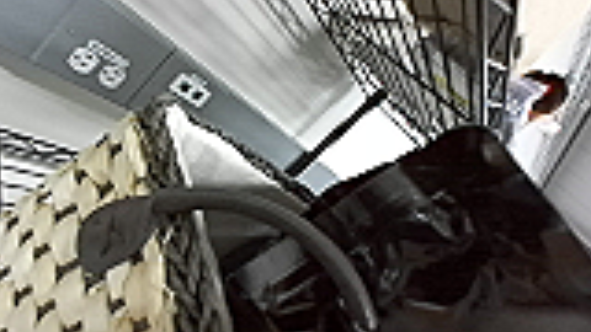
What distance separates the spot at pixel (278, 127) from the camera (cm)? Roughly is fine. It's roughly 75 cm from the lens.
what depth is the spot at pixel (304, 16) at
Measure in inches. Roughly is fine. Roughly 24 in from the viewpoint.
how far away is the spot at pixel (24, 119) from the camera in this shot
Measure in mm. I'd estimate 479 mm.
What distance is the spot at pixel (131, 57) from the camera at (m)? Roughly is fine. The spot at pixel (131, 57) sits about 0.45 m away.
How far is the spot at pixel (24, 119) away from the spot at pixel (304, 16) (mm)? Roughly 483 mm.
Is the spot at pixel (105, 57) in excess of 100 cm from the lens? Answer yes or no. No
